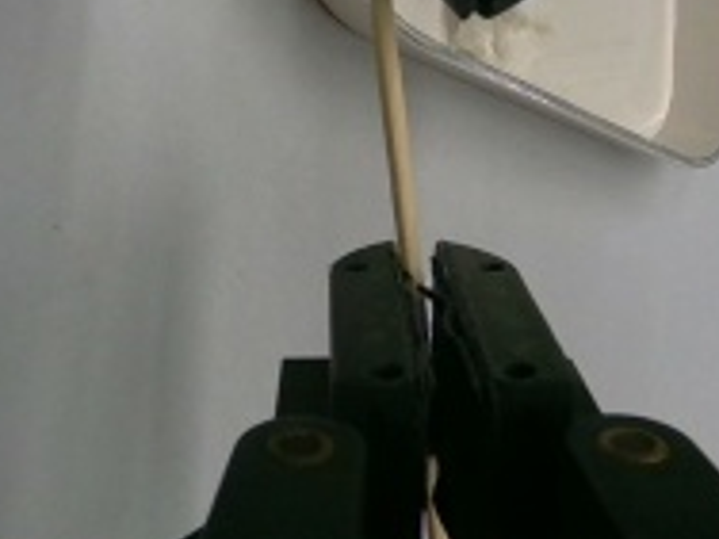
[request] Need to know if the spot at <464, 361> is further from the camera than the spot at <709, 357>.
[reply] Nope.
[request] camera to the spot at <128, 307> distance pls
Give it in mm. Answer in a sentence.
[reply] That's 128 mm.
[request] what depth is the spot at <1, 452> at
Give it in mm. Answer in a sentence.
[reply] It's roughly 114 mm from the lens.
